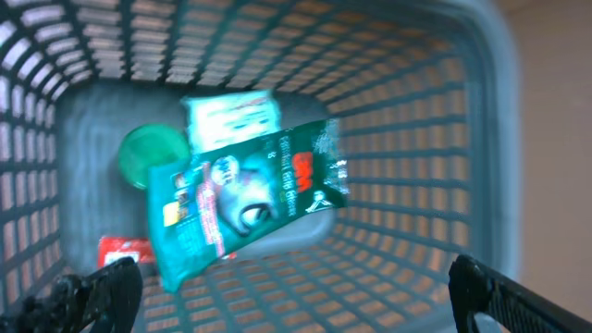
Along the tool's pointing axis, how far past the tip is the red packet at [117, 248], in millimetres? 194 millimetres.
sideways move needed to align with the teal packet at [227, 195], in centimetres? Left by 7.8 centimetres.
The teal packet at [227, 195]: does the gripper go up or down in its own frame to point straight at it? Down.
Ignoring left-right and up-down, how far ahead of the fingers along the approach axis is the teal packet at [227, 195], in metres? 0.217 metres.
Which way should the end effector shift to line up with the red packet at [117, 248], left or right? Left.
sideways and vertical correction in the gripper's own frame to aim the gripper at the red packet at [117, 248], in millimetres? Left by 204 millimetres; down by 162 millimetres.
